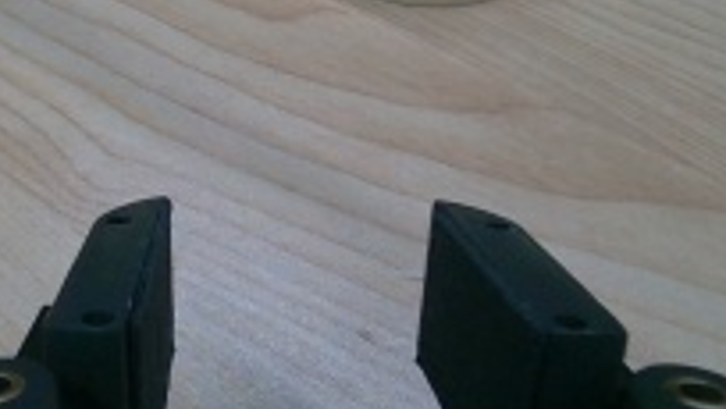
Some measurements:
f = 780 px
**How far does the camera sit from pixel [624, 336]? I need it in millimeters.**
75 mm

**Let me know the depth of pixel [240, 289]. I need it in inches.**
5.5 in

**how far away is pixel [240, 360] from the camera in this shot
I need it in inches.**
5.1 in

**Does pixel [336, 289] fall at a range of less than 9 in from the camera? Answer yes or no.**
yes

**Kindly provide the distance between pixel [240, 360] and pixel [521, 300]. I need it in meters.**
0.064 m

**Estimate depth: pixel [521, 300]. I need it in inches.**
3.2 in

